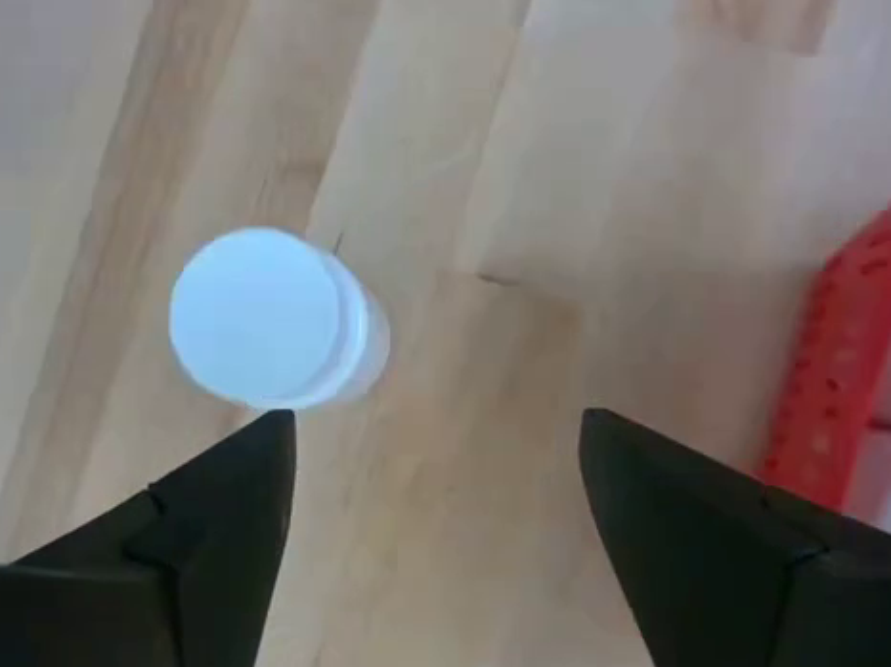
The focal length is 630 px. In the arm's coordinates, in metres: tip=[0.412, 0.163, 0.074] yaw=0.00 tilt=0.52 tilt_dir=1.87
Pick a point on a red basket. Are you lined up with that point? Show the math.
Red basket: pixel (846, 358)
Where the gripper would land: (473, 431)
Error right in the image: about 0.084 m
Error up in the image: about 0.017 m
Image right, in the arm's axes = (cos(yaw), sin(yaw)) = (cos(0.00), sin(0.00)) = (1.000, 0.000)
Image up, in the arm's axes = (-sin(yaw), cos(yaw)) = (0.000, 1.000)
Move = error right * image right + error up * image up = 0.084 * (1.000, 0.000) + 0.017 * (0.000, 1.000) = (0.084, 0.017) m
Goal = tip + move = (0.412, 0.163) + (0.084, 0.017) = (0.496, 0.180) m
Length of the move = sqrt(0.084^2 + 0.017^2) = 0.086 m
Lined up (within 0.02 m)? 0.086 >= 0.02, so no
